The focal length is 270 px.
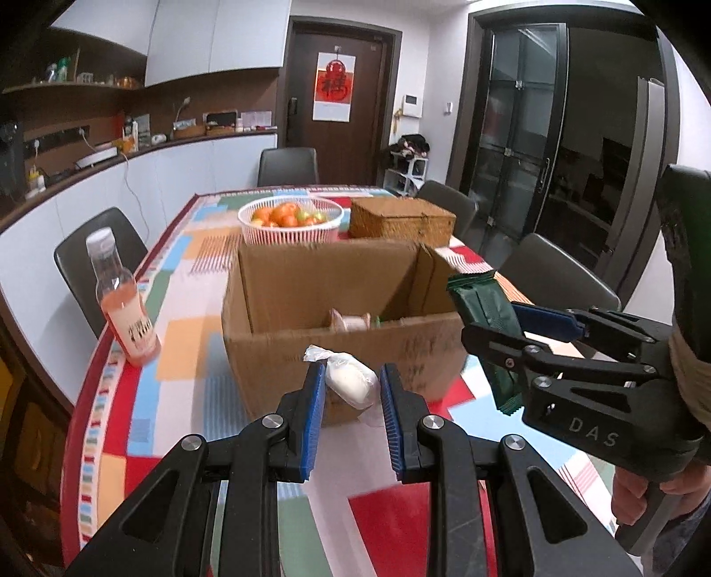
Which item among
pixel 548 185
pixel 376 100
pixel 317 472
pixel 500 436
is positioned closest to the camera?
pixel 317 472

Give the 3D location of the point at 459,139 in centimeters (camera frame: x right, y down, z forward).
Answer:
(77.5, -117.6, 161.4)

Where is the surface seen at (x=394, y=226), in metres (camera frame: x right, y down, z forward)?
(0.095, -0.171, 0.594)

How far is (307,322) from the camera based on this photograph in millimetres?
363

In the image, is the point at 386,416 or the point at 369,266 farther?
the point at 369,266

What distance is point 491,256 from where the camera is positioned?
1.703 m

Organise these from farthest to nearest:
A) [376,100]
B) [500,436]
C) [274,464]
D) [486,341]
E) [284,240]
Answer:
[376,100], [284,240], [500,436], [486,341], [274,464]

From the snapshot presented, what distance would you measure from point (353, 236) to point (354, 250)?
1.289 ft

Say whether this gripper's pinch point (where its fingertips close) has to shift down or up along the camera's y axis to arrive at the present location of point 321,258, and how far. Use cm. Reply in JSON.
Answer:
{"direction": "up", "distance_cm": 8.4}

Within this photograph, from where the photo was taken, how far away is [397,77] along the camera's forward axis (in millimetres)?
1728

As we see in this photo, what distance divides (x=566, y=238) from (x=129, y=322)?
3.500 m

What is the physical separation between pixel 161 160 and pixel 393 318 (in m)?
1.989

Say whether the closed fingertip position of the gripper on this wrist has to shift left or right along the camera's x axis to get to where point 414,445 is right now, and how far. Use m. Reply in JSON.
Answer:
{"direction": "right", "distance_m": 0.018}

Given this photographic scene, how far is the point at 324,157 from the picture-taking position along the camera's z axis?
2196mm

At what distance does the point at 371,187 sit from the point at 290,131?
4.378 feet

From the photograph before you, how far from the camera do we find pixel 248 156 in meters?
1.609

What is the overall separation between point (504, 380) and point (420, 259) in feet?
0.750

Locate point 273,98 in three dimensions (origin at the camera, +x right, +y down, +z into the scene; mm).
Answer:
(-607, -1560, 1598)

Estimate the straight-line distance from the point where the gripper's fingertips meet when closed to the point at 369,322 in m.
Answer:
0.244

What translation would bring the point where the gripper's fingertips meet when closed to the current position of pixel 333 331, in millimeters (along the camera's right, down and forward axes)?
(-13, -14, 58)

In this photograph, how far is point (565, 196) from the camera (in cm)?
230.0

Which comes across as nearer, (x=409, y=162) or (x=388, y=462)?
(x=388, y=462)

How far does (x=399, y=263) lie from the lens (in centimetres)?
34.3

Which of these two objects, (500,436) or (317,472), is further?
(500,436)

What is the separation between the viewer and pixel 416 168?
2.036 metres

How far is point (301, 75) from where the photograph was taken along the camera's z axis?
166.6 centimetres

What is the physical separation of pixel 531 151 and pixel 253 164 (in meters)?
1.811
